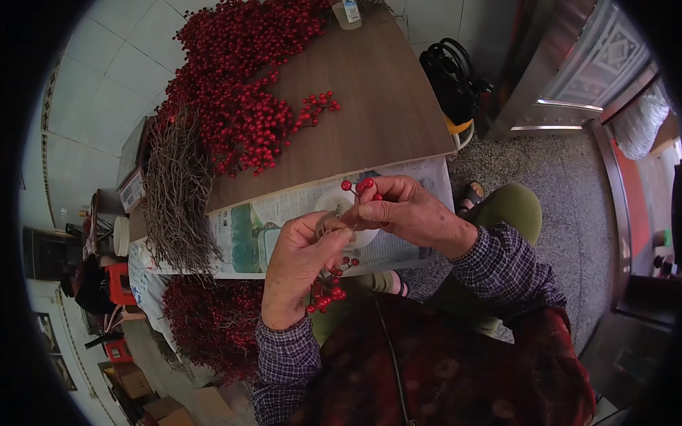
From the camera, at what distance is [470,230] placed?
0.232 metres

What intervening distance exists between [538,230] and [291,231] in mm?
408

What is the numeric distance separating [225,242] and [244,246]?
6.1 cm

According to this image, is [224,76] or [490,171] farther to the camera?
[490,171]

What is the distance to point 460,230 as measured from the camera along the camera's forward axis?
23.1 cm

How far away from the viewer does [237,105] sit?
430 mm

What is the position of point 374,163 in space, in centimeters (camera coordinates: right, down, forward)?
(5.6, -8.3, 35.8)

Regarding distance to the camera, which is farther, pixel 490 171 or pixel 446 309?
pixel 490 171

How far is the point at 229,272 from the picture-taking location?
44.6cm

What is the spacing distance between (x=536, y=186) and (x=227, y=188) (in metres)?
1.127

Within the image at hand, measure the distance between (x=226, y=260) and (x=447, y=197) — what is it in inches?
18.53

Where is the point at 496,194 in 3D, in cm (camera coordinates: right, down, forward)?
(29.1, -3.6, 33.6)

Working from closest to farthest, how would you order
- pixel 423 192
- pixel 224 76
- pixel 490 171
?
1. pixel 423 192
2. pixel 224 76
3. pixel 490 171

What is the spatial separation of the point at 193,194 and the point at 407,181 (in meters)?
0.472

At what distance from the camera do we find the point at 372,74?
0.382 meters

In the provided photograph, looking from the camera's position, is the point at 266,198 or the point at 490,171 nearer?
the point at 266,198

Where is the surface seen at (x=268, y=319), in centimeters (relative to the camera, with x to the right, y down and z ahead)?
(-9.0, 12.7, 23.3)

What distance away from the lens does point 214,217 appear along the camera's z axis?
472 mm

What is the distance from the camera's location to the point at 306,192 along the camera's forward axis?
0.407 meters

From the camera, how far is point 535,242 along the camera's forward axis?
0.920 feet

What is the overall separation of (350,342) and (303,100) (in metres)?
0.458

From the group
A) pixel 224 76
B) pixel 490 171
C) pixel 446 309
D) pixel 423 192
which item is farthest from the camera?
pixel 490 171

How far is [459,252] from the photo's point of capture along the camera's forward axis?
0.242 m
